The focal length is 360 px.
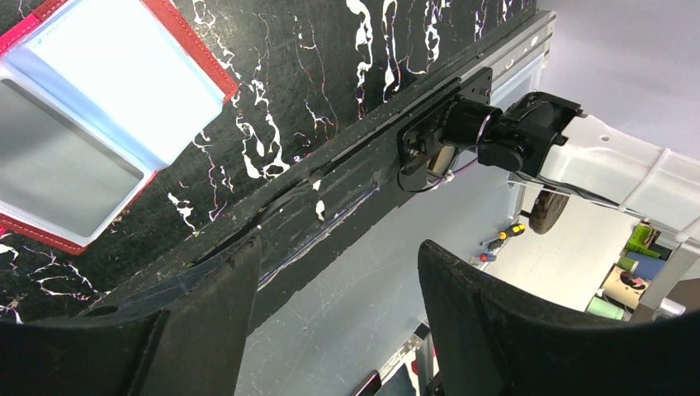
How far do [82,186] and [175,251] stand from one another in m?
0.094

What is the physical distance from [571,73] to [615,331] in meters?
0.716

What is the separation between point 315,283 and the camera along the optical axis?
0.439m

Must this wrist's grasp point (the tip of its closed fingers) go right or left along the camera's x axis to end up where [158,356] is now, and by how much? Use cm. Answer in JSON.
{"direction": "left", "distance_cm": 3.3}

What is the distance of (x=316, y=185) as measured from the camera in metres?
0.375

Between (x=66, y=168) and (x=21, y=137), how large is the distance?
25 mm

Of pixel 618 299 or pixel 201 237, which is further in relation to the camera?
pixel 618 299

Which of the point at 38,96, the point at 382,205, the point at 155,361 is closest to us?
the point at 155,361

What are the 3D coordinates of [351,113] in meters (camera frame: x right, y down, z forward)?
(0.008, -0.089, 0.361)

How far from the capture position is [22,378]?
43 mm

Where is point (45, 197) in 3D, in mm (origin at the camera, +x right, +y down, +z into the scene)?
(-171, -2, 202)

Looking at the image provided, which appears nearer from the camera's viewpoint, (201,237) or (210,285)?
(210,285)

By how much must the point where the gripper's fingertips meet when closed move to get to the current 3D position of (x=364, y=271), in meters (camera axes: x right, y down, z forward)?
(0.032, 0.081, 0.359)

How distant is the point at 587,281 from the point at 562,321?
3.079 metres

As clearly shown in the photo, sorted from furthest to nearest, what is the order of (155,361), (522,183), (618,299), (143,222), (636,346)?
(618,299) → (522,183) → (143,222) → (155,361) → (636,346)

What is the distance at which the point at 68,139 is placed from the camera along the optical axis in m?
0.200

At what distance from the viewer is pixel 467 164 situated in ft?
1.948

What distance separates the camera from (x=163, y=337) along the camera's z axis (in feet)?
0.227

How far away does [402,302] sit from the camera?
0.649 meters

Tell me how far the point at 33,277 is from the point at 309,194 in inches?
8.91

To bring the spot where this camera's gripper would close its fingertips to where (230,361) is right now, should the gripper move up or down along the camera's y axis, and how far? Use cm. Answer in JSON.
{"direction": "down", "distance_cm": 3.3}

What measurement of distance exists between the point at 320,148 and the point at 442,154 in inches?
8.80

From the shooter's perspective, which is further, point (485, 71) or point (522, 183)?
point (522, 183)

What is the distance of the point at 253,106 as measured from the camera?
11.09 inches

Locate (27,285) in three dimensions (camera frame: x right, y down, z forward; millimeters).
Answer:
(-202, 54, 225)

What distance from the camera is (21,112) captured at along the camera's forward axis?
18.5cm

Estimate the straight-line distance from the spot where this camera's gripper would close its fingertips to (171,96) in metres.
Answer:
0.161
